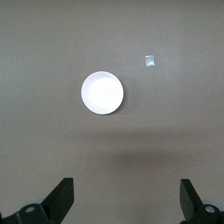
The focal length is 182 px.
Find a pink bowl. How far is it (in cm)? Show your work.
Pixel: (102, 92)
Opposite edges: (102, 71), (102, 114)
Apparent size = 114 − 71 = 43 px
Actual size ≈ 12.7 cm
Depth = focal length × actual size ÷ apparent size = 182 × 12.7 ÷ 43 = 53.8 cm
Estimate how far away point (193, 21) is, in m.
0.51
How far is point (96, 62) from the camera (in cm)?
54.0
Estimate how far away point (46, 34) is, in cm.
53.4
